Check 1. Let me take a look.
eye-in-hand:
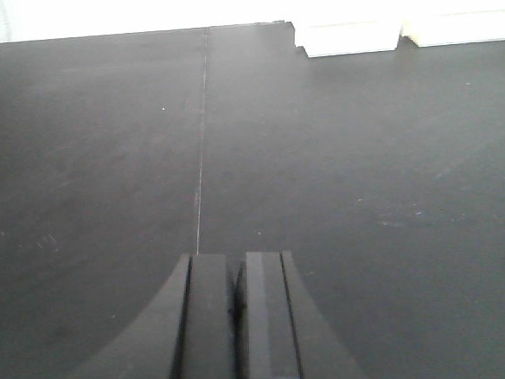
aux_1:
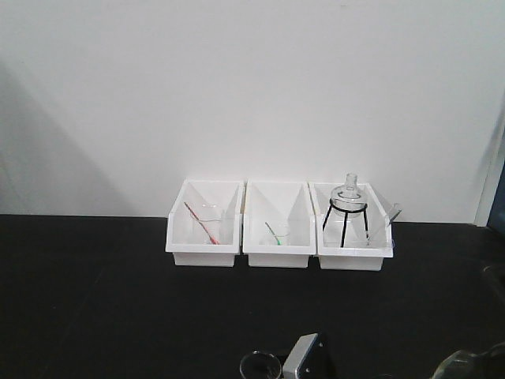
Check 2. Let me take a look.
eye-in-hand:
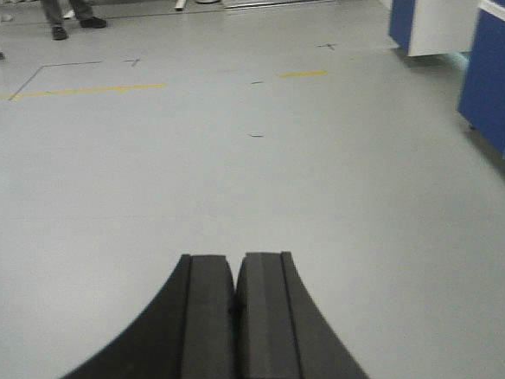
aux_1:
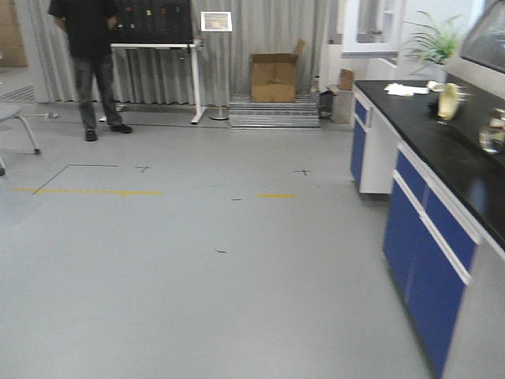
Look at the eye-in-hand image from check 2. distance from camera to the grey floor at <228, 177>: 66.8 in.
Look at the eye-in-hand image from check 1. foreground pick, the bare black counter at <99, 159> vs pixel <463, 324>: Pixel <463, 324>.
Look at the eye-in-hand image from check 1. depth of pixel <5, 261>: 12.5 in.
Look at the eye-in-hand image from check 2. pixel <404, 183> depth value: 63.1 in.
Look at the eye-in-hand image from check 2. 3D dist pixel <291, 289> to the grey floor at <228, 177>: 62.3 in.
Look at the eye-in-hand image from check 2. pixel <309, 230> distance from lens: 56.1 in.
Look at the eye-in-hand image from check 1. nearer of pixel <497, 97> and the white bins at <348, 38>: Pixel <497, 97>.
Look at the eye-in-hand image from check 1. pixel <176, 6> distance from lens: 29.9 in.
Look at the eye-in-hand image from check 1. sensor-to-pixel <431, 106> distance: 18.9 in.
